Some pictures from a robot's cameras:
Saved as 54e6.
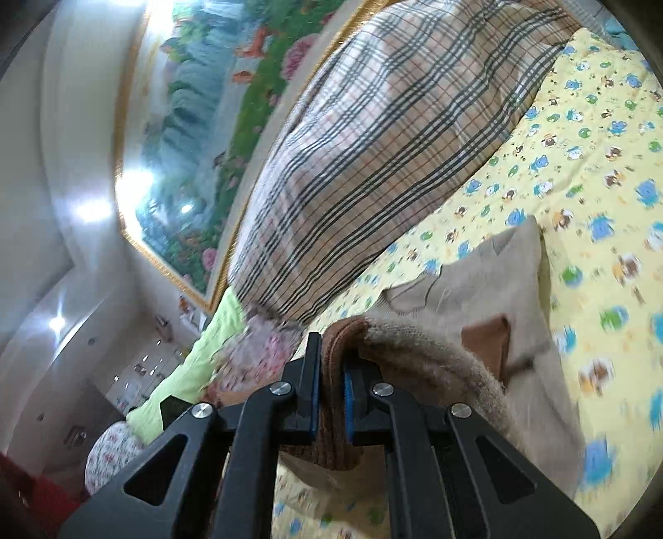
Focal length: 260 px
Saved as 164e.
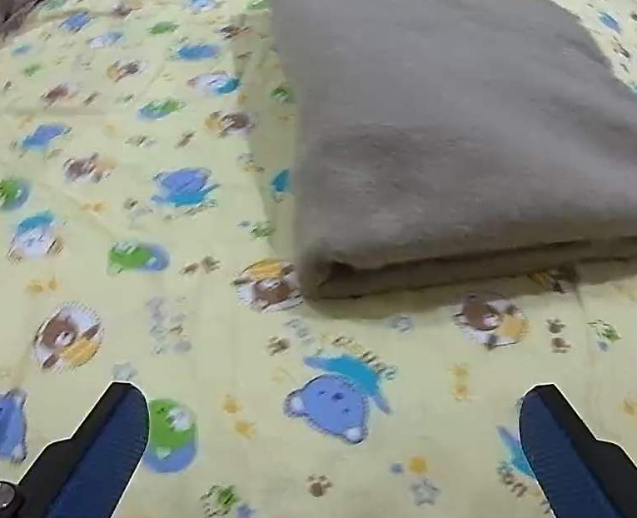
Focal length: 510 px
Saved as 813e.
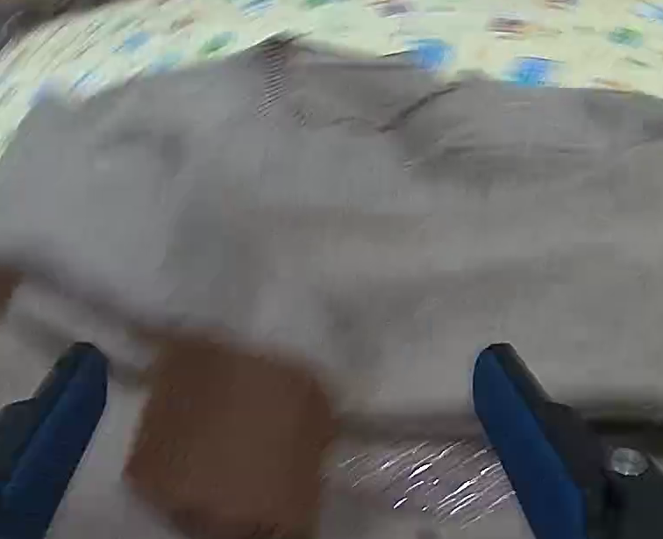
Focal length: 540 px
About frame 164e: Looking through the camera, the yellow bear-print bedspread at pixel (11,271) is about 20.9 cm away.
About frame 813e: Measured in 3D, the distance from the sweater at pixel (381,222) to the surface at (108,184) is 18.2 cm.
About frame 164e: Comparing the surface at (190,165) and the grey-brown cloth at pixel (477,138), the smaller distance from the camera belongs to the grey-brown cloth at pixel (477,138).
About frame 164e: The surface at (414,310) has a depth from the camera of 20.9 cm.
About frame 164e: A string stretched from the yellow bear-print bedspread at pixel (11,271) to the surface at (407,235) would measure 17.8 cm.
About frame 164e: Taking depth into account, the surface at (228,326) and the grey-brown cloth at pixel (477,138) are 12.9 cm apart.
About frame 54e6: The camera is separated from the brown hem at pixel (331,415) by 9.3 cm.
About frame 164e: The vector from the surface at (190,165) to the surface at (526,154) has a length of 17.6 cm.
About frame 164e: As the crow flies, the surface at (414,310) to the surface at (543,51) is 19.4 cm.
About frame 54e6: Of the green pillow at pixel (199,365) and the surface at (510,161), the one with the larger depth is the green pillow at pixel (199,365).
